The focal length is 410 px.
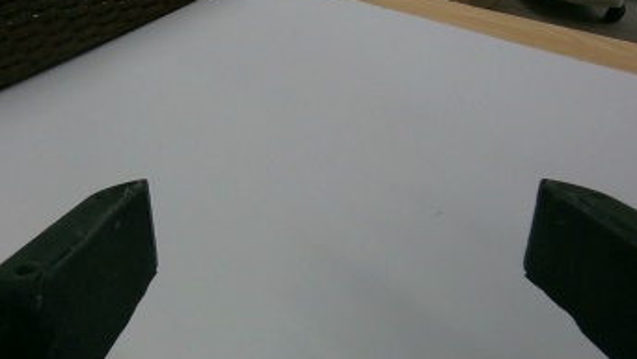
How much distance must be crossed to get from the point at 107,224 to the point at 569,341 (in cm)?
20.8

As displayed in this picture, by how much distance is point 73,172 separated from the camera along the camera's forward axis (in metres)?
0.295

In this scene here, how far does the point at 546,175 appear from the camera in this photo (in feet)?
0.871

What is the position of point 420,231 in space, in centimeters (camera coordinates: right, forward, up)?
(5.9, 24.2, -3.1)

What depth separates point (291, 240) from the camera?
243mm

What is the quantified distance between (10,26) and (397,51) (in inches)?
14.25

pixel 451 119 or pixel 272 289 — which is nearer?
pixel 272 289

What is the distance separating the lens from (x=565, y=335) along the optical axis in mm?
196

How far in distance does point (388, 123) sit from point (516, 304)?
154mm

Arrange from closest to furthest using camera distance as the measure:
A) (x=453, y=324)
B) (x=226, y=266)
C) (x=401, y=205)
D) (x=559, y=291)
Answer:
1. (x=559, y=291)
2. (x=453, y=324)
3. (x=226, y=266)
4. (x=401, y=205)

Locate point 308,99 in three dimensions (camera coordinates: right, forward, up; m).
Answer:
(-0.009, 0.338, 0.067)

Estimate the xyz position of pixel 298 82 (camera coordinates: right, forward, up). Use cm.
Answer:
(-1.8, 35.7, 8.6)

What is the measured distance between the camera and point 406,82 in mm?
346

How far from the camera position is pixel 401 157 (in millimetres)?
286

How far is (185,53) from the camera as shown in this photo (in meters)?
0.407

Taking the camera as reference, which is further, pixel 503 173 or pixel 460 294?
pixel 503 173

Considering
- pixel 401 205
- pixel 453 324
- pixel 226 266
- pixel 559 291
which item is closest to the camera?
pixel 559 291

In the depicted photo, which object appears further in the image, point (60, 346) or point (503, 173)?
point (503, 173)

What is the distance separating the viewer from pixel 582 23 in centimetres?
157.2

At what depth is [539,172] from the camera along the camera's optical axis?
267mm

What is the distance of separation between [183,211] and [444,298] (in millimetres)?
167

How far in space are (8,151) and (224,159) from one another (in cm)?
18.4

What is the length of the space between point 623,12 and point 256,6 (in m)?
1.698
